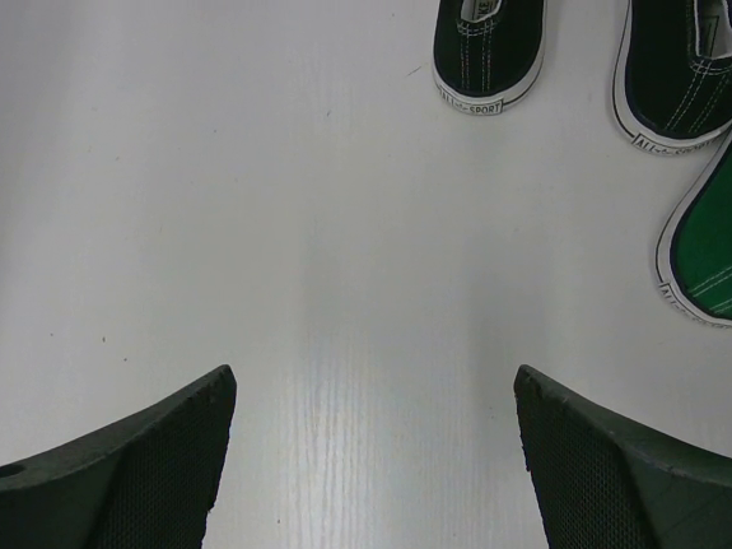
Query: Could the gripper sweep through the whole left half of the photo and hit the green shoe?
Result: No
Query: Suppose a gust pushed the black canvas sneaker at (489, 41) leftward in the camera's view. Would that bring it nearer to the green shoe side to side?
Result: No
Query: If you push the black canvas sneaker sideways from its left side, as seen from the camera, does it move away from the gripper or toward the gripper?
Result: Away from the gripper
